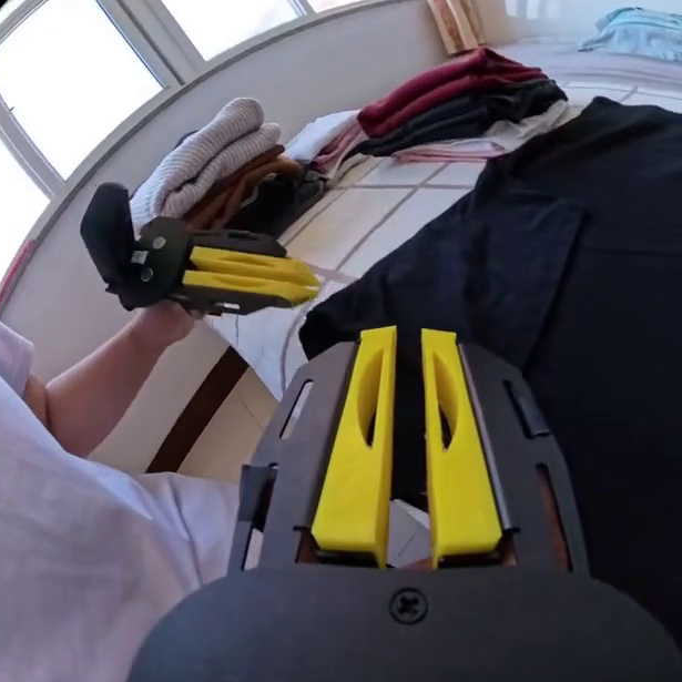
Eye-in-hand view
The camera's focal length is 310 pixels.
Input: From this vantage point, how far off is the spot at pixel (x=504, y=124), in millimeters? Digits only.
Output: 388
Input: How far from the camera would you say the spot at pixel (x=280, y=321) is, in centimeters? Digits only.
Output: 45.6
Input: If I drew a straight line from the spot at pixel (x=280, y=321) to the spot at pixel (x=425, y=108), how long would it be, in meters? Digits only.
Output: 0.420
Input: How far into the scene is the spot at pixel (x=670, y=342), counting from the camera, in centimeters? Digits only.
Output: 13.8
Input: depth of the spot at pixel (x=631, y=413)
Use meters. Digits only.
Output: 0.136
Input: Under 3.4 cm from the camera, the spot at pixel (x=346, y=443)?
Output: No.
